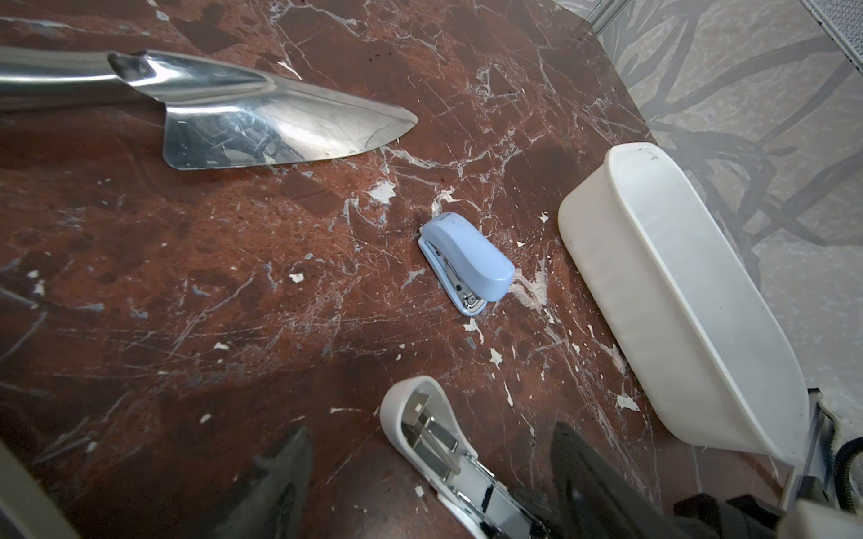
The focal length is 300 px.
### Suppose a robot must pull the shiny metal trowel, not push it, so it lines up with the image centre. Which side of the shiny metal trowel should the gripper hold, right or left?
right

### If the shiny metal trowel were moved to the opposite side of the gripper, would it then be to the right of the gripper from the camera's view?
yes

